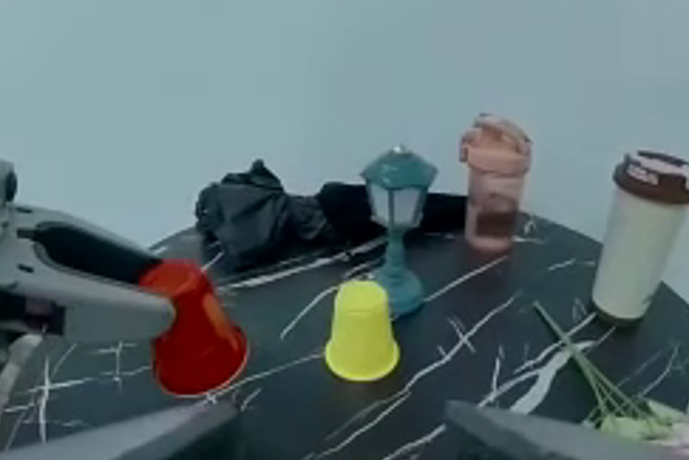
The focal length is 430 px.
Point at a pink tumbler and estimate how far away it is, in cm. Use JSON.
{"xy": [497, 154], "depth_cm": 53.9}
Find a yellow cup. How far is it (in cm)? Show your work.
Position in the image: (358, 350)
Endpoints: (361, 282), (361, 379)
Size in the image = 379 - 282 = 97 px
Physical size ~ 9.5 cm
Depth = focal length * physical size / size in the image = 430 * 9.5 / 97 = 42.1 cm
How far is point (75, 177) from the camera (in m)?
1.305
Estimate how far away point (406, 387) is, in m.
0.386
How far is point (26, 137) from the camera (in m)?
1.366
